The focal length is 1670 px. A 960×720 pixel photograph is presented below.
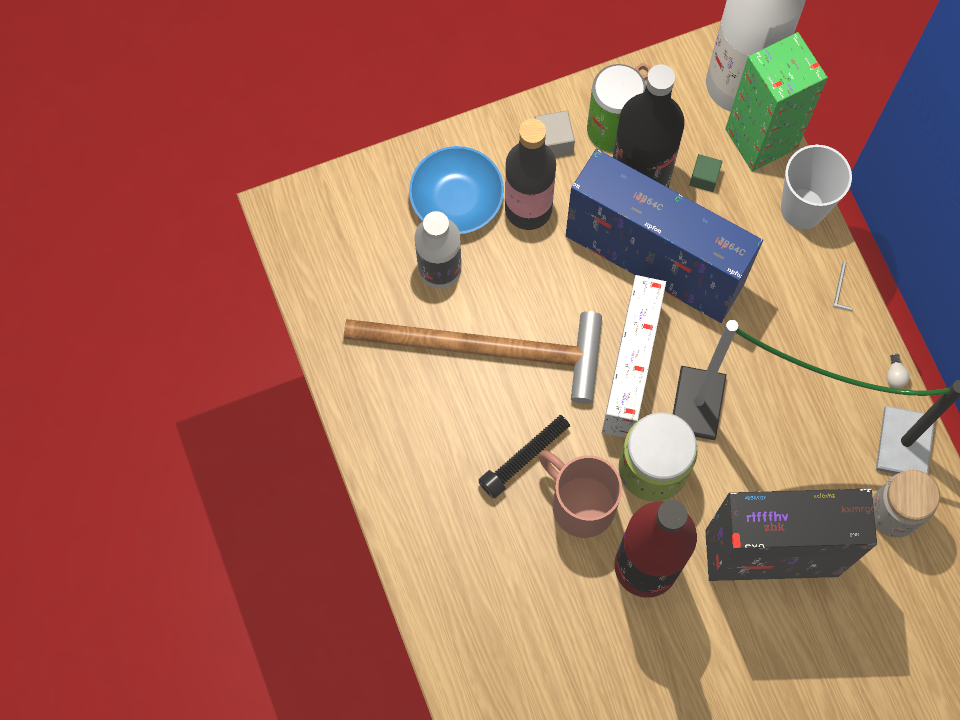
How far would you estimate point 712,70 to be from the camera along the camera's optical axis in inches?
82.70

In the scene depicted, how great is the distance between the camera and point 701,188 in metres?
2.109

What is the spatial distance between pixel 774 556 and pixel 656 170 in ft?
1.577

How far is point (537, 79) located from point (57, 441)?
1102 mm

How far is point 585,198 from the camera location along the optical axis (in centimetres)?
194.8

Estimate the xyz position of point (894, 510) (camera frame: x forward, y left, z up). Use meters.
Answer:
(1.893, -0.470, -0.171)

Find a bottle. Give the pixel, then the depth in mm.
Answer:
[530, 178], 1954 mm

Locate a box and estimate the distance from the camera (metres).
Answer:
[775,101], 1.930 metres

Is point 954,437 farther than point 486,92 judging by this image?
No

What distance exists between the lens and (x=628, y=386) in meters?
1.947

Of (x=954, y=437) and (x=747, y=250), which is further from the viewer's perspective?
(x=954, y=437)

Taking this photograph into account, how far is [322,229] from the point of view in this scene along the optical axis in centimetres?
210.0

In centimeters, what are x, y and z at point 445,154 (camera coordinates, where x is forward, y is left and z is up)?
(210.4, 4.3, 25.9)

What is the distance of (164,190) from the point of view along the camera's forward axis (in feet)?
10.094

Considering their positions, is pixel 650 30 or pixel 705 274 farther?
pixel 650 30

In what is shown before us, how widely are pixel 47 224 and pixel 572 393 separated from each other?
4.627 feet

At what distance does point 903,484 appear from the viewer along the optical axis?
74.56 inches

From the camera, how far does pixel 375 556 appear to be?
197.9cm

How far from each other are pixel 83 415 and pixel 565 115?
1.246 meters
